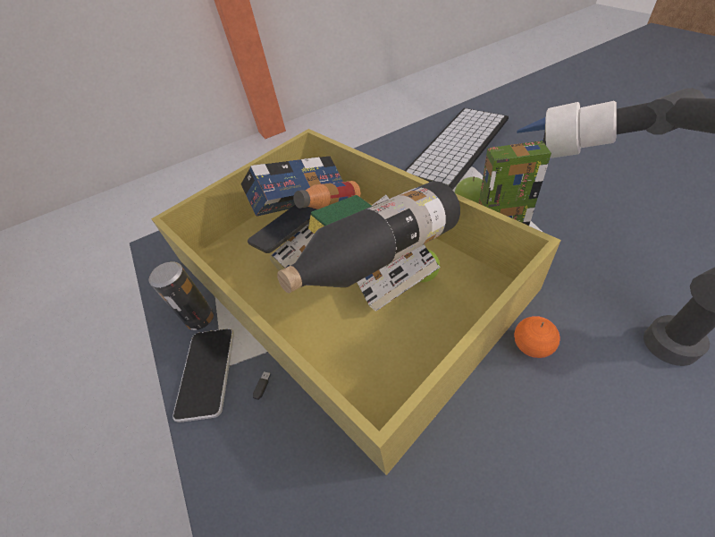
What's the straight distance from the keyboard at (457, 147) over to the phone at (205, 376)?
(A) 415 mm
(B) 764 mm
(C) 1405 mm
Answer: B
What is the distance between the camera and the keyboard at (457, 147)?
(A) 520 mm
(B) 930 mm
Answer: B
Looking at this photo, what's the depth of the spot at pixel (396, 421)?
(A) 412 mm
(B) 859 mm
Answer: A
